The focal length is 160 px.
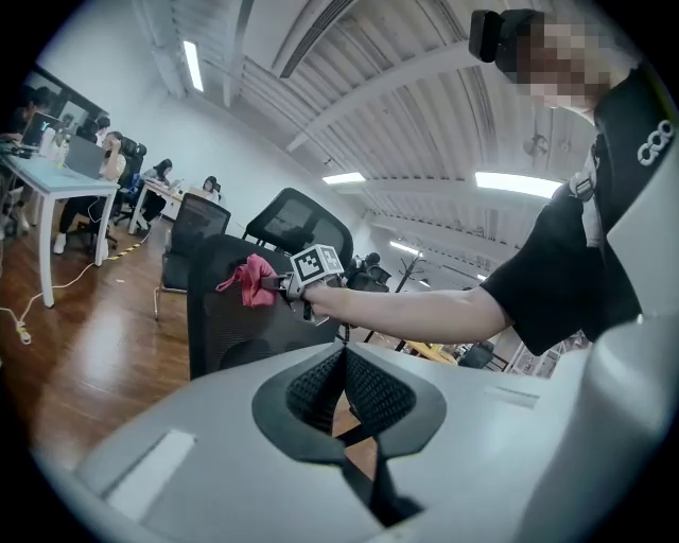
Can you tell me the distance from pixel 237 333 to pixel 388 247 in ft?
16.794

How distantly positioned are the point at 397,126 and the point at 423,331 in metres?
2.501

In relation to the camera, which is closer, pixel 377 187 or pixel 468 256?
pixel 377 187

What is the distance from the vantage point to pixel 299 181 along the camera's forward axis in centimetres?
362.7

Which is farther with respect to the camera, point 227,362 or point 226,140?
point 226,140

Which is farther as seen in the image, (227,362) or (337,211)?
(337,211)

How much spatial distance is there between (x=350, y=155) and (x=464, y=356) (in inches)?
182.21

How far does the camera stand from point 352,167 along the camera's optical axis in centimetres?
321.2

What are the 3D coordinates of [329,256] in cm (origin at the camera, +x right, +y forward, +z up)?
(-2.8, 33.7, 2.6)

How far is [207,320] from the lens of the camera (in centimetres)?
28.0

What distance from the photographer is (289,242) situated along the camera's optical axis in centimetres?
45.2

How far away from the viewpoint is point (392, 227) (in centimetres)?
447.1

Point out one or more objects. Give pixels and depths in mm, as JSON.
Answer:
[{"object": "pink cloth", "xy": [250, 280], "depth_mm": 352}]

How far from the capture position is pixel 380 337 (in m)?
3.317

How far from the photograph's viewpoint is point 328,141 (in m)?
2.684

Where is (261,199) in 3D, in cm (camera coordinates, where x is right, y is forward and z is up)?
(-185.1, 326.7, 155.7)

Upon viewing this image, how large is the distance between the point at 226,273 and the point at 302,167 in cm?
415.3

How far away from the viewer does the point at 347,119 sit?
1914 mm
